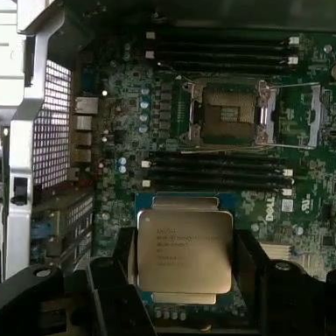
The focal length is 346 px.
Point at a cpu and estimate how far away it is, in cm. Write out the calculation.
Position in the image: (184, 250)
Endpoints: (183, 303), (186, 197)
Apparent size = √((186 - 183)² + (303 - 197)²) = 106 px
Physical size ≈ 4.2 cm
Distance from the camera = focal length · physical size / apparent size = 346 · 4.2 / 106 = 13.7 cm
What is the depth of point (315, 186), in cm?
36.9
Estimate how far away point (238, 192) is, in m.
0.376
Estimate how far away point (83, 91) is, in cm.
37.4
